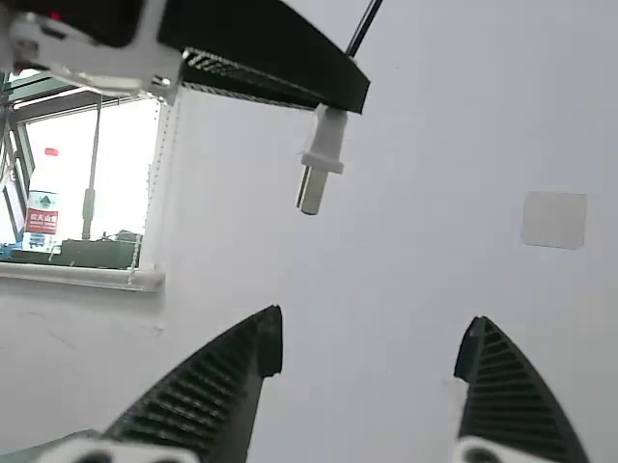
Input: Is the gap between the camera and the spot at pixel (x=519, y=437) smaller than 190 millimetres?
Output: yep
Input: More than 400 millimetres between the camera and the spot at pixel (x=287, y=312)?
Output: yep
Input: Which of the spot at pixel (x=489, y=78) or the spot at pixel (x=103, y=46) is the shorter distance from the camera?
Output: the spot at pixel (x=103, y=46)
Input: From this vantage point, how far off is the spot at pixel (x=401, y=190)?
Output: 517 millimetres
